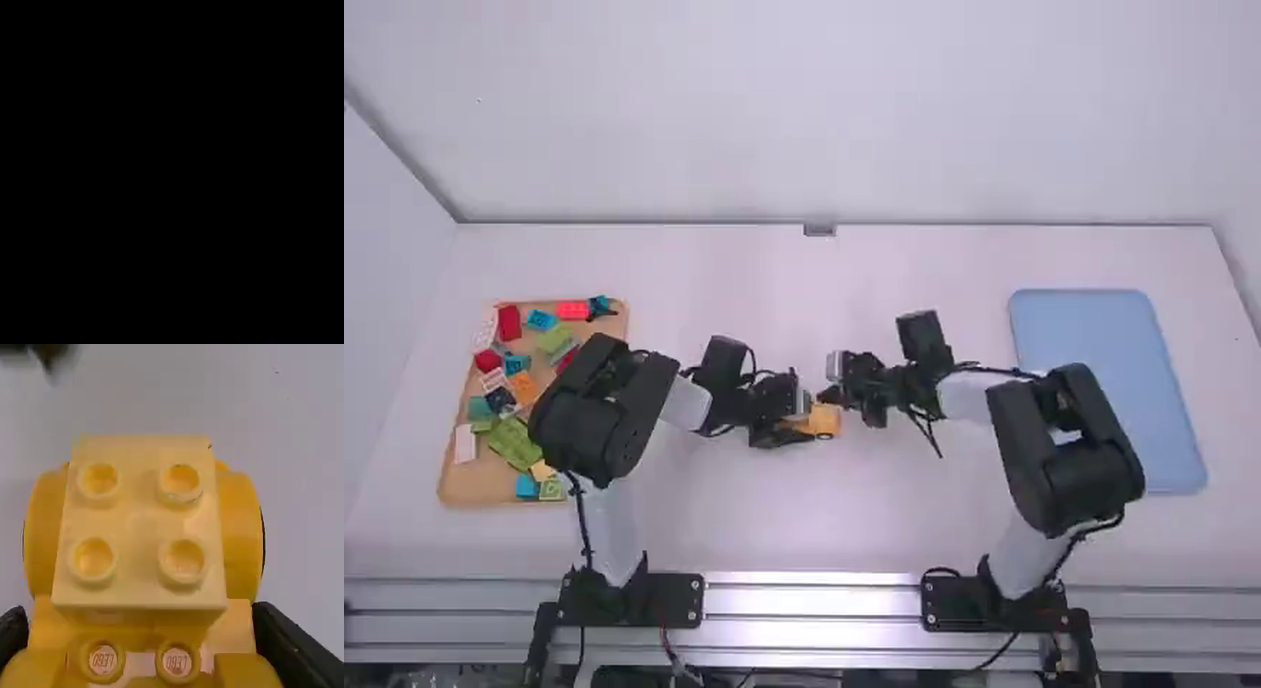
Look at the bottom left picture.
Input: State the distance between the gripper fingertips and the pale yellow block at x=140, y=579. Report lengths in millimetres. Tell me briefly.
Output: Roughly 30 mm.
